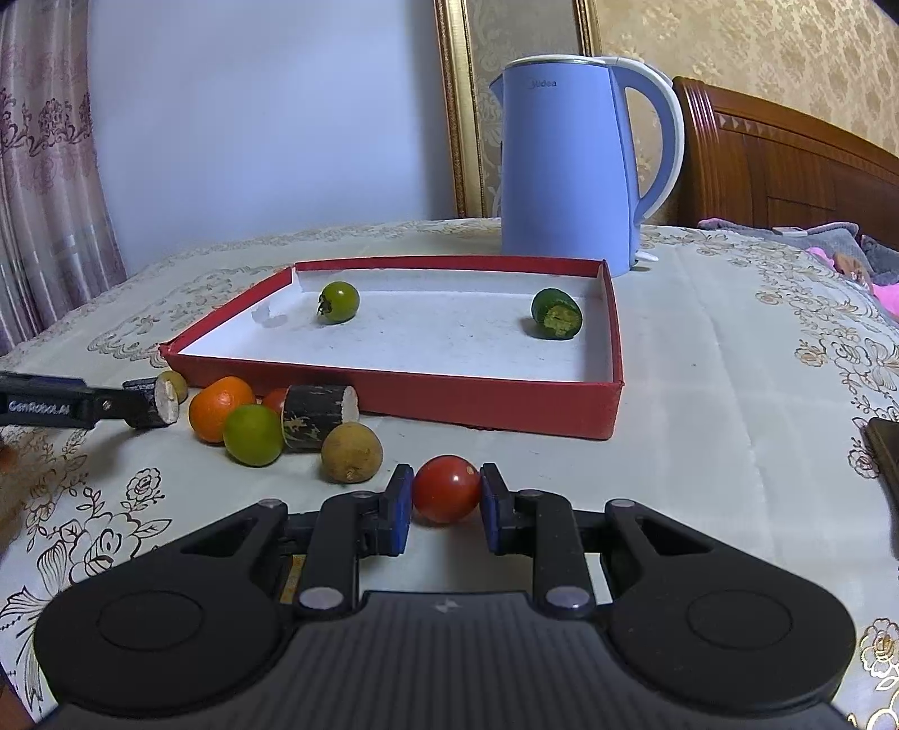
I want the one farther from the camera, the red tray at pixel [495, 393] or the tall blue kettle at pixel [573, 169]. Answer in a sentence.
In this photo, of the red tray at pixel [495, 393] and the tall blue kettle at pixel [573, 169], the more distant one is the tall blue kettle.
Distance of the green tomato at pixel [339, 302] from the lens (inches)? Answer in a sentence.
Along the camera's viewing axis, the green tomato at pixel [339, 302] is 13.3in out.
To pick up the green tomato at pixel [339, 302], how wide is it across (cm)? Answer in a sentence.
The estimated width of the green tomato at pixel [339, 302] is 3.5cm.
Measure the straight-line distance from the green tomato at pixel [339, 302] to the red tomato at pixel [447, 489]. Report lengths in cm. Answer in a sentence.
A string stretched from the green tomato at pixel [339, 302] to the red tomato at pixel [447, 489] would measure 24.6cm.
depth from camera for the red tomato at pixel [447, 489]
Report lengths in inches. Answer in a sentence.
From the viewpoint of this photo, the red tomato at pixel [447, 489] is 5.1in away.
